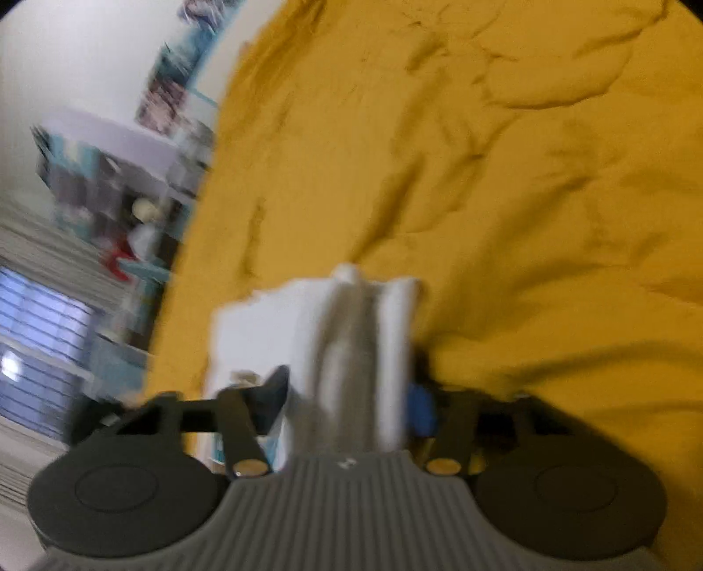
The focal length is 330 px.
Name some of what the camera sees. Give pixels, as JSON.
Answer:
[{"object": "bedspread", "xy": [505, 176]}]

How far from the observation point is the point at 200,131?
184.5 centimetres

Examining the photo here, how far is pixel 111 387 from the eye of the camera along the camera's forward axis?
2273 millimetres

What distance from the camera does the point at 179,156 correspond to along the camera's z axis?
68.11 inches

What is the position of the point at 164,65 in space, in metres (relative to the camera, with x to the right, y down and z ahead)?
(-1.131, -1.412, 1.413)

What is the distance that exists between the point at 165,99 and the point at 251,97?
102.2 cm

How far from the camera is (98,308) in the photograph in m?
2.500

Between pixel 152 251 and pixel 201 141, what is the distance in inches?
36.34

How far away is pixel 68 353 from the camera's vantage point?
7.396ft

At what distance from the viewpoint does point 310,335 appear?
0.128m

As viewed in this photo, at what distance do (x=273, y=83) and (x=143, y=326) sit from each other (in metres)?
2.252

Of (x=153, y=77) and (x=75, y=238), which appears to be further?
(x=75, y=238)

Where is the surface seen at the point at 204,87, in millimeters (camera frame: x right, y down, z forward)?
(-883, -1266, 1564)

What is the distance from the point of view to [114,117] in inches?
65.49

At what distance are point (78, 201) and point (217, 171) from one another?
194.7 cm

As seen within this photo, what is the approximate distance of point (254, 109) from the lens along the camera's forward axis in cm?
114.9

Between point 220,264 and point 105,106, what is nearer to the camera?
point 220,264

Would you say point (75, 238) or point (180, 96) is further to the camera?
point (75, 238)
